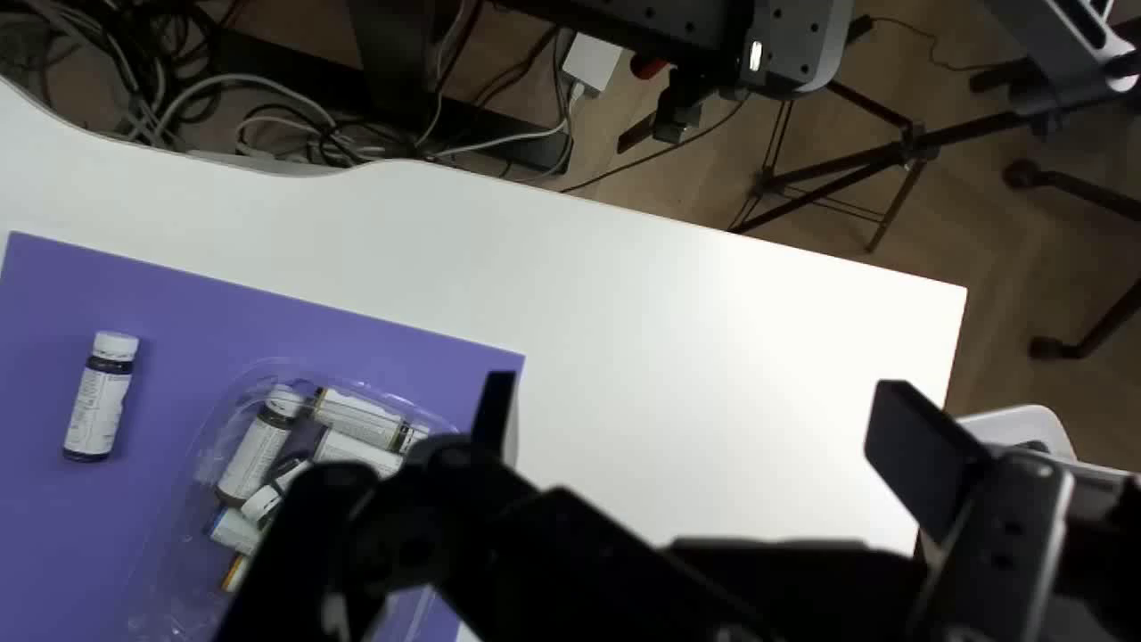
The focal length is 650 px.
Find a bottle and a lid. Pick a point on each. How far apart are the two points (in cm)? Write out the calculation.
Bottle: at (104, 382), depth ≈ 39.2 cm
Lid: at (117, 346), depth ≈ 39.5 cm
Gap across the image ≈ 2.2 cm
Depth gap = 39.5 - 39.2 = 0.3 cm
Total distance = √(gap across the image² + depth gap²) = √(2.2² + 0.3²) = 2.2 cm
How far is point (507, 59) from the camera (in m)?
1.36
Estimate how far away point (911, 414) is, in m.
0.14
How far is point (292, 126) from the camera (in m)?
1.24
